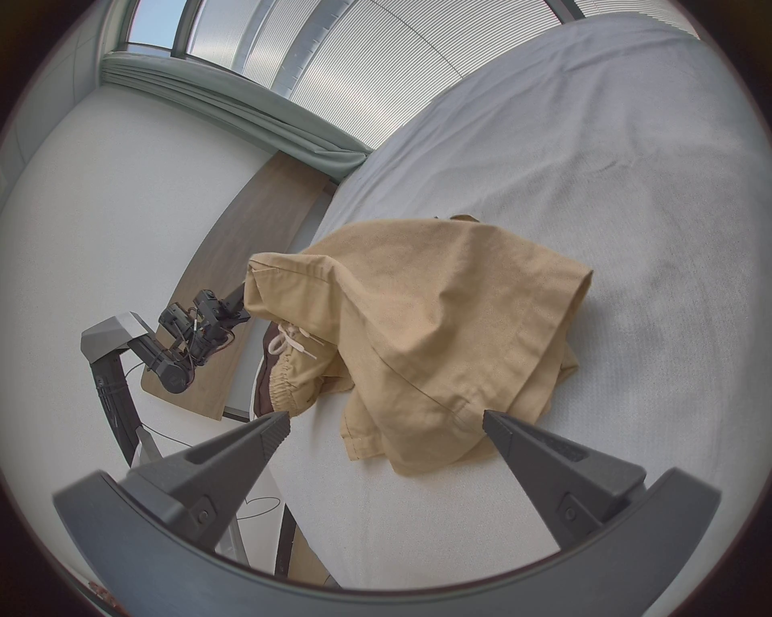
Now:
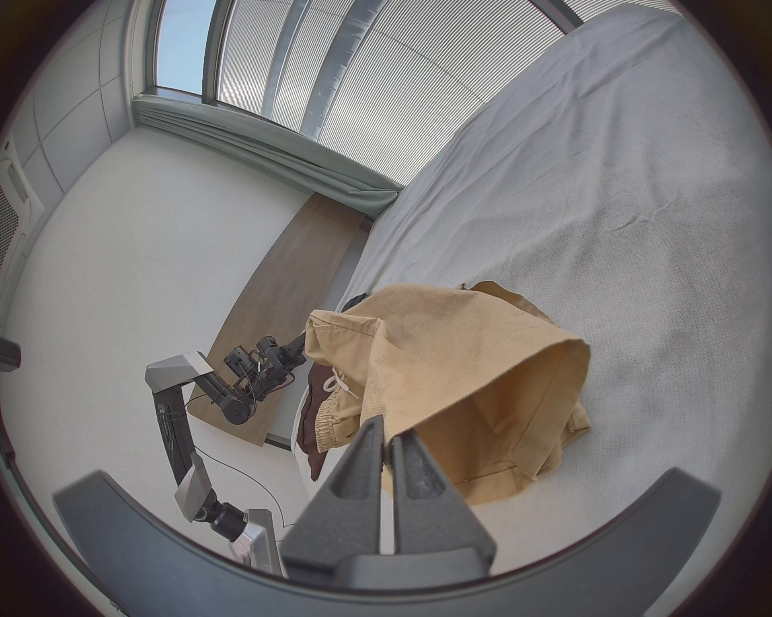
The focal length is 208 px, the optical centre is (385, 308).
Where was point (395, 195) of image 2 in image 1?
[364, 158]
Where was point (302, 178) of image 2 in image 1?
[266, 135]
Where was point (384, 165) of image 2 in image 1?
[355, 126]
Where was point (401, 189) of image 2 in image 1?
[370, 152]
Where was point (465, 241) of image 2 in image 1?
[434, 190]
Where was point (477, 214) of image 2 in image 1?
[448, 166]
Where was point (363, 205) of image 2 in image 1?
[329, 166]
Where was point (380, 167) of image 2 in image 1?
[350, 128]
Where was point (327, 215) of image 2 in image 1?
[289, 175]
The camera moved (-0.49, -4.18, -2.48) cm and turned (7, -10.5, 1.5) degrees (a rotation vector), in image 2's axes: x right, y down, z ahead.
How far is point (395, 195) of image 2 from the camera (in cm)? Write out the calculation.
Match in image 1: (364, 158)
Lens distortion: too large to triangulate
Depth ≈ 116.2 cm
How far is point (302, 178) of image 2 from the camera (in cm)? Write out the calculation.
Match in image 1: (266, 135)
Lens distortion: too large to triangulate
Depth ≈ 113.6 cm
